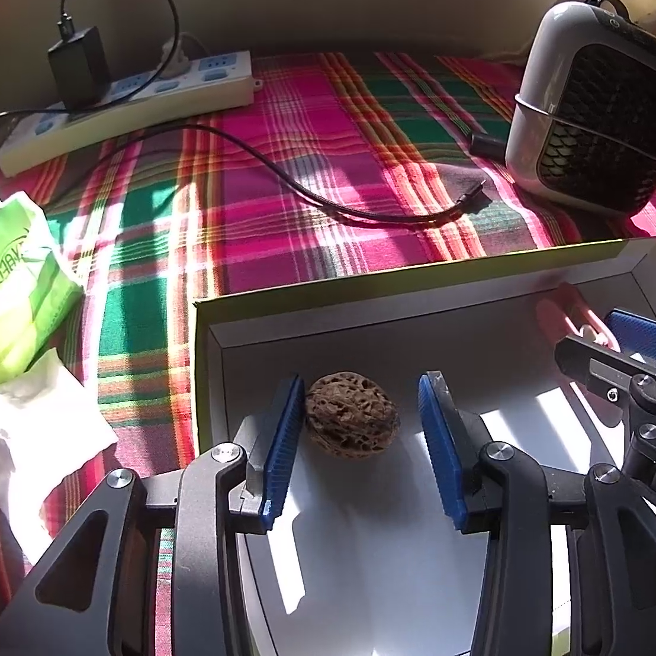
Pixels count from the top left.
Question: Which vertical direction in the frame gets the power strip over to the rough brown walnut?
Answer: Down

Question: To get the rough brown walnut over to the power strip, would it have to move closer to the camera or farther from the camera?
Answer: Farther

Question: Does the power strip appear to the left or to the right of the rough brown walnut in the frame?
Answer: Left

